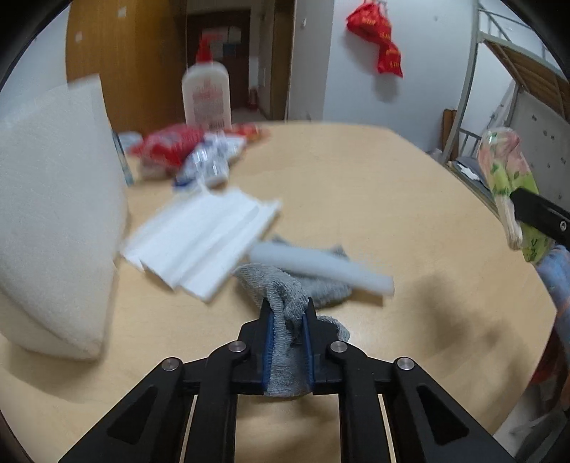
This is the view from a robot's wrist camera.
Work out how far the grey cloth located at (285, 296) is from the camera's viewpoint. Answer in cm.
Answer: 10.8 cm, roughly.
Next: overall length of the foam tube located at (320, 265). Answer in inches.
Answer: Best guess, 4.2 in.
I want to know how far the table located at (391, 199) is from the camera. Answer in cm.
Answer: Somewhere near 24.3 cm.
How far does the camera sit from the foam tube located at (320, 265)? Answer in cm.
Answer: 14.8 cm, roughly.
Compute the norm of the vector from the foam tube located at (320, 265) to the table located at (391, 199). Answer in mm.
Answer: Just about 160 mm.
